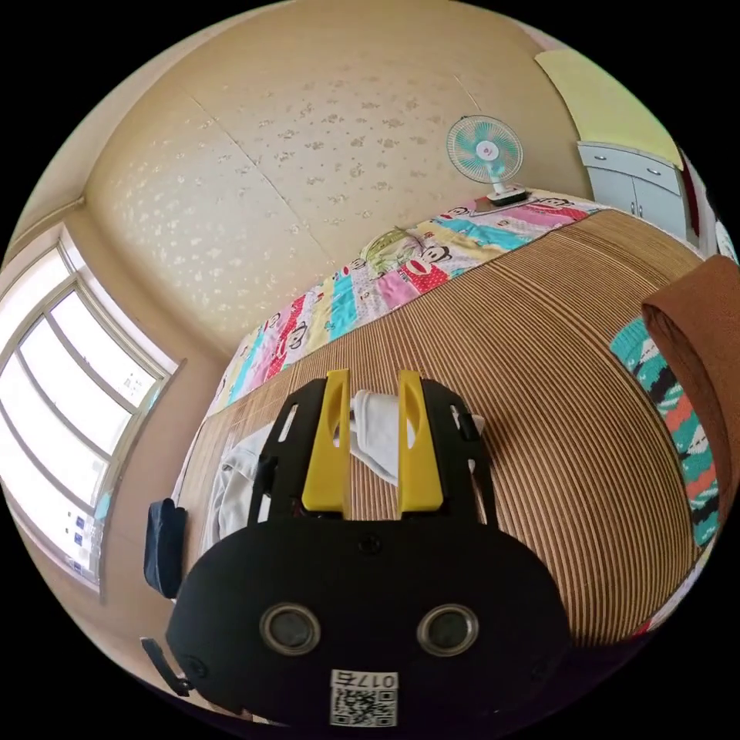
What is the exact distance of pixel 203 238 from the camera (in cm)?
110.4

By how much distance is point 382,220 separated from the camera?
1.173 metres

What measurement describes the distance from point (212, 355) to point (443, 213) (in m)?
2.287

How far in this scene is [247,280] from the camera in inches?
54.60

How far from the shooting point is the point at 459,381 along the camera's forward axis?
39.1 cm

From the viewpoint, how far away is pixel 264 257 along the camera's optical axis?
4.233ft

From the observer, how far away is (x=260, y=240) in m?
1.201

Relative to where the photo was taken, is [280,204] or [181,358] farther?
[181,358]

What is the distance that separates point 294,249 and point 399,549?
5.326ft

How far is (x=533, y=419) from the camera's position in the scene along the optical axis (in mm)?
267

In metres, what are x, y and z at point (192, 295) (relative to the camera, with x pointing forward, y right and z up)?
(1.392, -1.501, 0.693)

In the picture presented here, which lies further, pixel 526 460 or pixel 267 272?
pixel 267 272

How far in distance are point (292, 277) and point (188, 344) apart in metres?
1.229

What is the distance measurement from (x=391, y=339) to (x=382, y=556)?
57.9 cm

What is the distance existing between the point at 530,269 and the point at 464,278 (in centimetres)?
20.9

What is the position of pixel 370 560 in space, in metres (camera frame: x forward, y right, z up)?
(0.041, 0.001, -0.044)

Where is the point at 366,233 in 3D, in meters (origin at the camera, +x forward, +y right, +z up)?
(1.235, -0.011, 0.946)

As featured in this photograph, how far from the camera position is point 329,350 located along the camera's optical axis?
2.417 ft

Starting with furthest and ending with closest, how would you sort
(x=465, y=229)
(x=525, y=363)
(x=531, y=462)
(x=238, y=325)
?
(x=238, y=325)
(x=465, y=229)
(x=525, y=363)
(x=531, y=462)

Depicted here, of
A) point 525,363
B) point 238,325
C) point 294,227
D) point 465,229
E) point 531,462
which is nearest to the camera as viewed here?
point 531,462

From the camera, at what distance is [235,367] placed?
1.332m

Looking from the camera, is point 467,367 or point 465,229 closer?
point 467,367

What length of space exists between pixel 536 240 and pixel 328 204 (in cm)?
117.7
